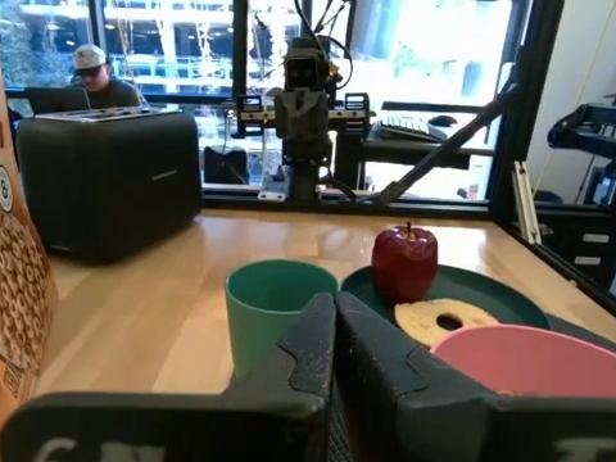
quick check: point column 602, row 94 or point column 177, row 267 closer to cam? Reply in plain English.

Measured from the camera, the closer of point column 602, row 94 and point column 177, row 267 is point column 177, row 267.

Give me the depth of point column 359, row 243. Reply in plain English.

Point column 359, row 243 lies at roughly 63.9 centimetres from the camera.

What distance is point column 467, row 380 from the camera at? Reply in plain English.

Relative to the camera, point column 467, row 380 sits at a depth of 6.4 centimetres.

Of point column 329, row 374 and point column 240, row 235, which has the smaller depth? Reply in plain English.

Of the two, point column 329, row 374 and point column 240, row 235, the one nearest the camera is point column 329, row 374.

